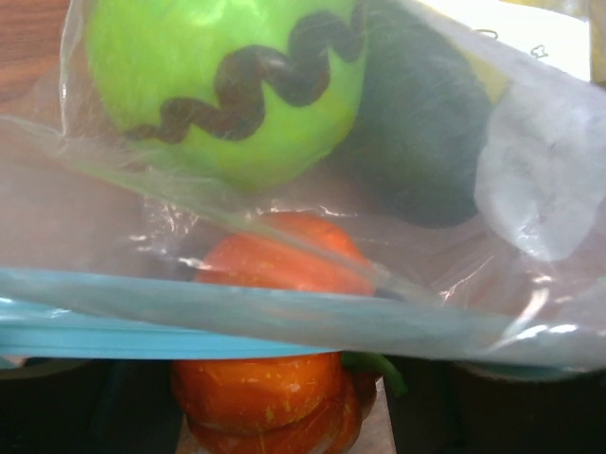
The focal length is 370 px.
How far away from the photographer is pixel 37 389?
43 millimetres

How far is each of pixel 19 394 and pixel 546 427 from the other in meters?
0.056

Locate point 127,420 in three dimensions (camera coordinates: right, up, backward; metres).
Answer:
(-0.030, -0.032, -0.061)

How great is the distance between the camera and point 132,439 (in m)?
0.064

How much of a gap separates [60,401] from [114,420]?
13 mm

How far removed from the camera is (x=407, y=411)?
64 mm

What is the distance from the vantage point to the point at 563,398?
32 millimetres

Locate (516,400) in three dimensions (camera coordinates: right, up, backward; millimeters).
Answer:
(21, -18, -38)

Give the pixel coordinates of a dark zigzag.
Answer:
(227, 85)

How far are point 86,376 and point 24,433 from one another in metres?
0.010

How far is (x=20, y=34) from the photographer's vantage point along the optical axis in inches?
5.21

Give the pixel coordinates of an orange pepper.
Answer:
[260, 392]

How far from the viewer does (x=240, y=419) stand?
7.3 cm

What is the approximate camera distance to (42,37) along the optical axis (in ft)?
0.441

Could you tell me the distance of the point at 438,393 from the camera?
0.160 ft
